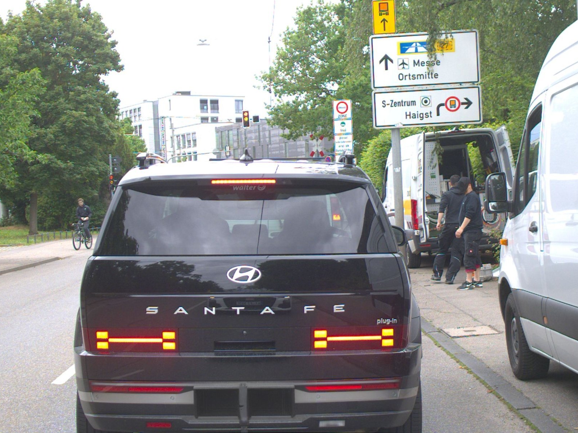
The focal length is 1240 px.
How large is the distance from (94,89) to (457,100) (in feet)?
125

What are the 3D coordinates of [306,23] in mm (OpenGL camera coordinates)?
(909, 9865, -63484)

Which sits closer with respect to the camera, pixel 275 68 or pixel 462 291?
pixel 462 291

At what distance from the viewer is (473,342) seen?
497 inches

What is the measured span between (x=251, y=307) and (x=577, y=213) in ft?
8.29

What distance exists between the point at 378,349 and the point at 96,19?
186 feet

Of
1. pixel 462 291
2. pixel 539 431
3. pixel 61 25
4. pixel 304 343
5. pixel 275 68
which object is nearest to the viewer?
pixel 304 343

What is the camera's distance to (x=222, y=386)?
19.7ft

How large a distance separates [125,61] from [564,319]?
53275 mm

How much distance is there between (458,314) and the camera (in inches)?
605

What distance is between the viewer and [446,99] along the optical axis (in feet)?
74.8

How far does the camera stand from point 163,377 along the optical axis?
19.5ft

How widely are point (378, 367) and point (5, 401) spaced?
14.3 feet

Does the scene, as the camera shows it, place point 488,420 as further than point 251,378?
Yes

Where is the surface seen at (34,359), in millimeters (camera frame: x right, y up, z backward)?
(-2442, -1366, -11897)

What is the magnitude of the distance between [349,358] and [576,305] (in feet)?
7.26

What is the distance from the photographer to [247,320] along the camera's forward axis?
5.88m

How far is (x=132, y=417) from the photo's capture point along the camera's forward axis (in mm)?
5990

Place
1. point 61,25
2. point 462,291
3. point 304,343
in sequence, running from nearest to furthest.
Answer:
point 304,343 < point 462,291 < point 61,25

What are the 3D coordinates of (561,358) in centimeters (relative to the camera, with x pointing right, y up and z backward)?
(185, -96, -841)

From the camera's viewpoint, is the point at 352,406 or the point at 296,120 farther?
the point at 296,120

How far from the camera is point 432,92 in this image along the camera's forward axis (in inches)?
899

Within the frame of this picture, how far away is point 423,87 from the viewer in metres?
22.9
